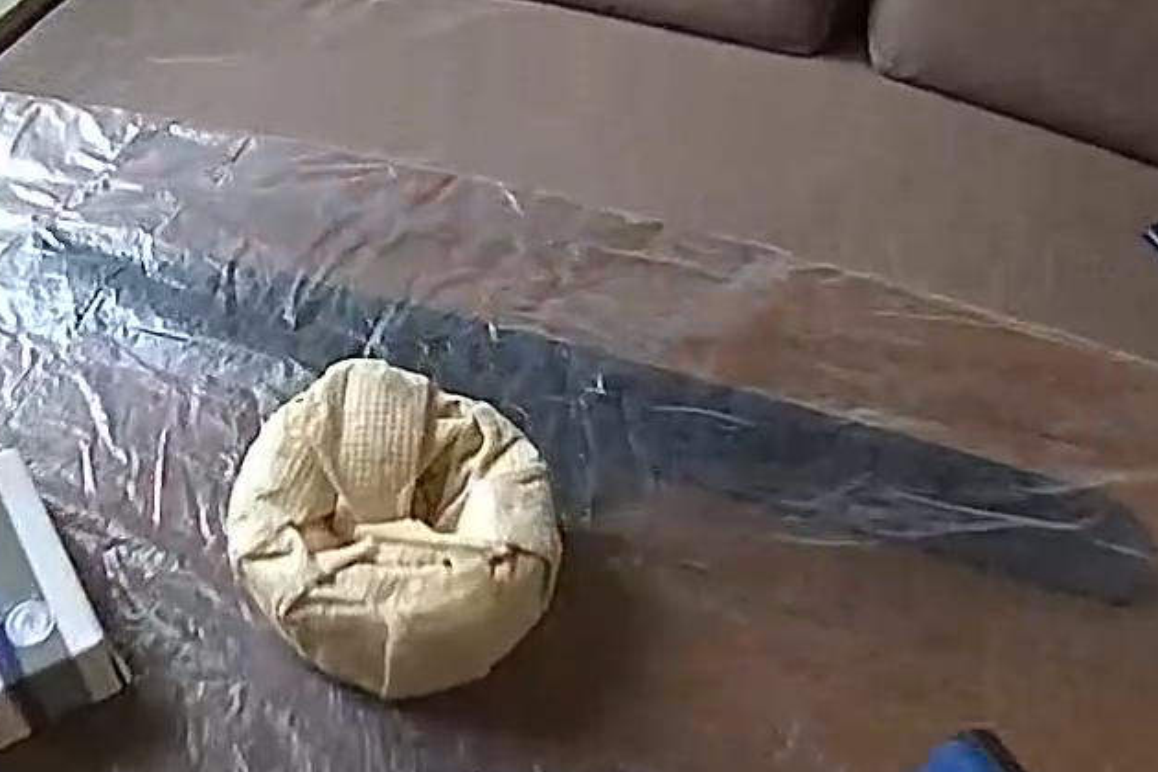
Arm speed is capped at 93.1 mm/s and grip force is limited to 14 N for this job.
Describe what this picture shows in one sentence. A round bundle of folded cream cloth-like material sits on a brown surface covered with clear, wrinkled plastic, with part of a box at the left edge and a bit of something blue at the bottom.
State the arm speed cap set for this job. 93.1 mm/s
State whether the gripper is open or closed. The gripper can't be clearly seen here, so its state can't be told.
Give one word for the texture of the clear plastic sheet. Wrinkled
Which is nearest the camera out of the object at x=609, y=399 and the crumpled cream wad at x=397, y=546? The crumpled cream wad
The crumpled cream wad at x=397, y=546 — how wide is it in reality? 0.054 m
